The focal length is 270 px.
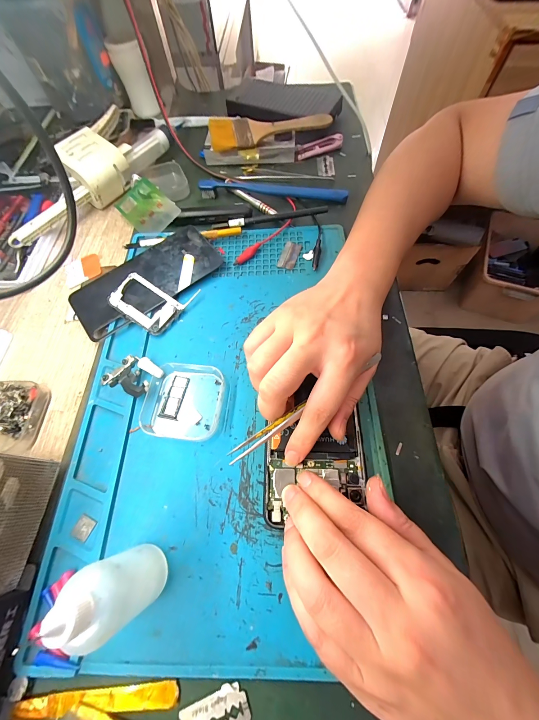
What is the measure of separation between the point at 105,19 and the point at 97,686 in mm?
747

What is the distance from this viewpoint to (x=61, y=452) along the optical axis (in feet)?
0.741

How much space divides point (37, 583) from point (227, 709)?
14.5 cm

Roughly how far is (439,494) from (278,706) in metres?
0.164

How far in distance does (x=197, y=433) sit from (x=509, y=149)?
14.01 inches

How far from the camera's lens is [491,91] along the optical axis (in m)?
0.532

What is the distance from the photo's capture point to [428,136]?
0.267 m

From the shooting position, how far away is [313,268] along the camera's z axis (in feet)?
0.935

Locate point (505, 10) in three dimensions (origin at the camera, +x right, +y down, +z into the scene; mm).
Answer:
(439, -653, 499)

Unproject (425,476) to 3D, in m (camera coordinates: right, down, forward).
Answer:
(0.118, 0.088, 0.201)

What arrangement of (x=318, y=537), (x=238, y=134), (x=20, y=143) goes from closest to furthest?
(x=318, y=537), (x=238, y=134), (x=20, y=143)

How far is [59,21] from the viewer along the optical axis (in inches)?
13.06

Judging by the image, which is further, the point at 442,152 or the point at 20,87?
the point at 20,87

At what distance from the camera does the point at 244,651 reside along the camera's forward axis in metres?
0.164

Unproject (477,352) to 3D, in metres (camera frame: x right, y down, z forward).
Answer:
(0.375, -0.014, 0.479)

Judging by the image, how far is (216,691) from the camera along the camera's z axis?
0.158 metres

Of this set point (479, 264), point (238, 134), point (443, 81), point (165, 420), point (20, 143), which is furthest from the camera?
point (479, 264)

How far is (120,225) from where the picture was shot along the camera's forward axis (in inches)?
13.43

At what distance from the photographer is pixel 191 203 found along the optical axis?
13.93 inches

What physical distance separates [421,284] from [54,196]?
125.3 cm

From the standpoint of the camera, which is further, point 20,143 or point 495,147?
point 20,143

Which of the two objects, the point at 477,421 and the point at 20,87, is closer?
the point at 477,421

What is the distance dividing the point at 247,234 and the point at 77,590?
0.327m
